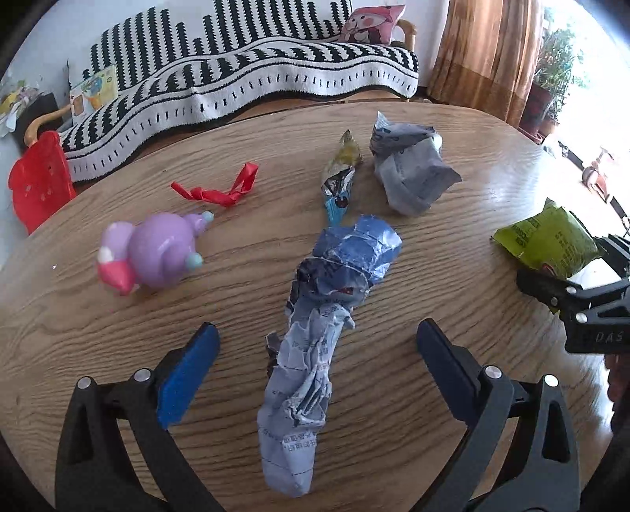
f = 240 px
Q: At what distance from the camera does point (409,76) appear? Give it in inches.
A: Its depth is about 29.8 in.
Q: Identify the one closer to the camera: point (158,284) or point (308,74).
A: Closer: point (158,284)
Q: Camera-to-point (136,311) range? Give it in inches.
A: It's roughly 4.7 in from the lens.
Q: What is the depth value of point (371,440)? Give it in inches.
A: Looks like 3.3 in.
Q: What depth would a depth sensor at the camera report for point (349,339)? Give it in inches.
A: Approximately 4.5 in.
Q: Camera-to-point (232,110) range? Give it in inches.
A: 25.3 in from the camera.
